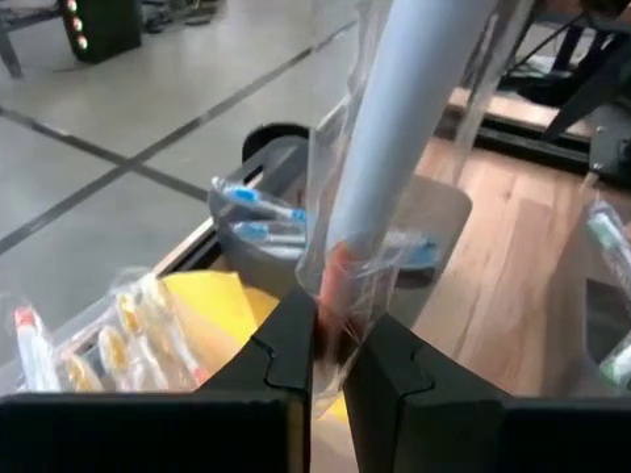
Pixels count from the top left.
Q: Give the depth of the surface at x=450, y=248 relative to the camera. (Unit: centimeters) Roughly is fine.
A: 38 centimeters.
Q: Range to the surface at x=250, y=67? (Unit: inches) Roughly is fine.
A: 122 inches.
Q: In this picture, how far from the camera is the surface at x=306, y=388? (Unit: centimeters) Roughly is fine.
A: 6 centimeters.
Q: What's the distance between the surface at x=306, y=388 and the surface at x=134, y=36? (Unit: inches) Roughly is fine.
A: 153 inches.
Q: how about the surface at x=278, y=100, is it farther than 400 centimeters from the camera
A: No.
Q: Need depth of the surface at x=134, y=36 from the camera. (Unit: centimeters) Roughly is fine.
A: 329 centimeters.
